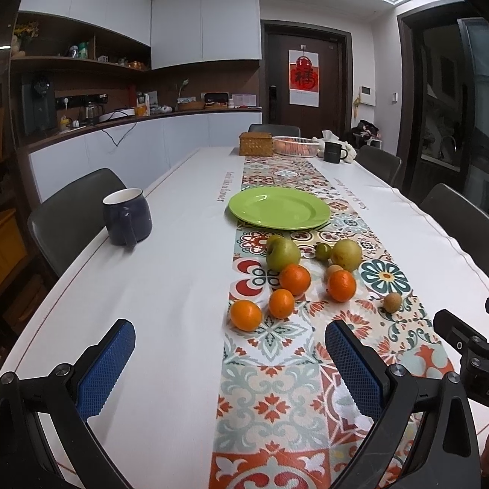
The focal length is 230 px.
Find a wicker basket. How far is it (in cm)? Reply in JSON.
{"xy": [252, 143], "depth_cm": 97.0}
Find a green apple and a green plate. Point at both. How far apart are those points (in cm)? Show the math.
Green apple: at (281, 252), depth: about 29.7 cm
Green plate: at (273, 207), depth: about 49.6 cm
Offset in the image plane: about 10.5 cm
Depth offset = 49.6 - 29.7 = 19.9 cm
Distance = sqrt(offset in the image plane^2 + depth offset^2) = sqrt(10.5^2 + 19.9^2) = 22.5 cm
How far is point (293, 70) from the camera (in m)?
1.797
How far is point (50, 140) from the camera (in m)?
0.659
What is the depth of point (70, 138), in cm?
78.0
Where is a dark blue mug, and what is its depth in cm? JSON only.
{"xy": [127, 218], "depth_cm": 34.4}
